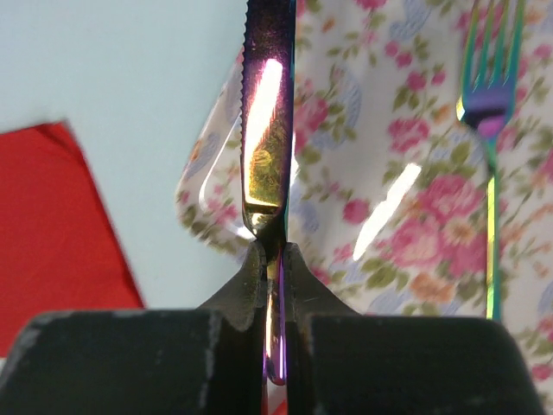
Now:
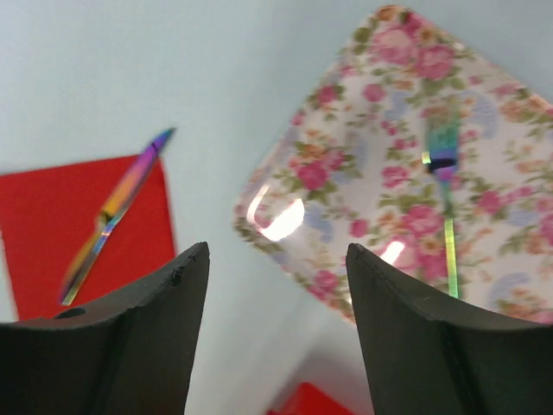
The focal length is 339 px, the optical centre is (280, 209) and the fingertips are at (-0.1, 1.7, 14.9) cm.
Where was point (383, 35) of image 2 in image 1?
out of view
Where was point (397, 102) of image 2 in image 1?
[410, 7]
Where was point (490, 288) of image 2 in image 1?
[544, 286]
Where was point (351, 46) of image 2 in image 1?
out of view
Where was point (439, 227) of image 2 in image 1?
[475, 205]
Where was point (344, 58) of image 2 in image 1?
out of view
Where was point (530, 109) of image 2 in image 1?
out of view
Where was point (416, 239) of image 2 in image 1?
[440, 224]
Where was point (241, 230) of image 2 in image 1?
[192, 225]
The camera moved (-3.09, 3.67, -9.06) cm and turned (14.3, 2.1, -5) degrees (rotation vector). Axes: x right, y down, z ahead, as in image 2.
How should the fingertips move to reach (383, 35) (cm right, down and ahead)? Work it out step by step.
Match in image 1: out of view, so can't triangulate
Depth ≈ 25.3 cm
Right of the camera ≈ 7.8 cm
Down from the camera ≈ -13.2 cm
From the fingertips = (right, down, depth) − fingertips = (7.8, -13.2, 25.3) − (-0.1, 1.7, 14.9) = (7.9, -14.9, 10.4) cm
Would the fingertips close on that exact spot? no
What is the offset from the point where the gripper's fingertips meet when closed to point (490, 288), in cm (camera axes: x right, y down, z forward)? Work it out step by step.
Match in image 1: (544, 286)
Lens distortion: small
Without the rotation = (544, 286) rotated by (-14.3, -2.1, 5) degrees = (538, 404)
Disparity in y = 404 − 288 = 116 px
Pixels from centre = 404 − 209 = 195 px
Depth = (focal length × move down − pixels from centre × move ahead) ÷ disparity = (339 × 3.67 − 195 × (-9.06)) ÷ 116 = (1244.13 − (-1766.7)) ÷ 116 = 3010.83 ÷ 116 = 26.0 cm
Right of the camera ≈ 16.4 cm
Down from the camera ≈ 6.1 cm
From the fingertips = (right, down, depth) − fingertips = (16.4, 6.1, 26.0) − (-0.1, 1.7, 14.9) = (16.5, 4.4, 11.1) cm
Would the fingertips close on that exact spot? no
